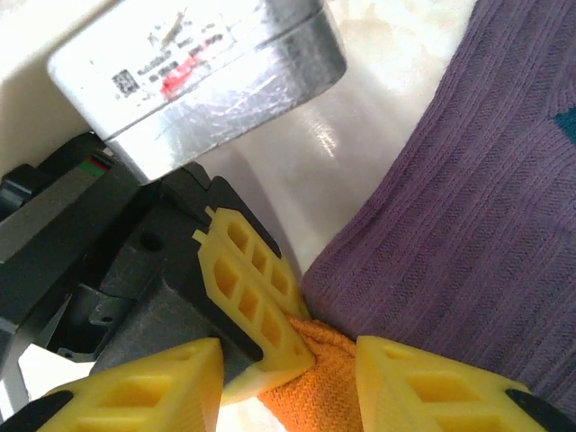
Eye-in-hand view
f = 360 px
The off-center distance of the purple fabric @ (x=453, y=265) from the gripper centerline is 5.6 cm to the right.
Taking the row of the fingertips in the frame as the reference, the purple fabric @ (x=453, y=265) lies above it.
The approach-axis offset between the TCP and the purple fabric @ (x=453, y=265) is 3.3 cm.
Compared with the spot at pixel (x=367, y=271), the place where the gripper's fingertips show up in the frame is lower.
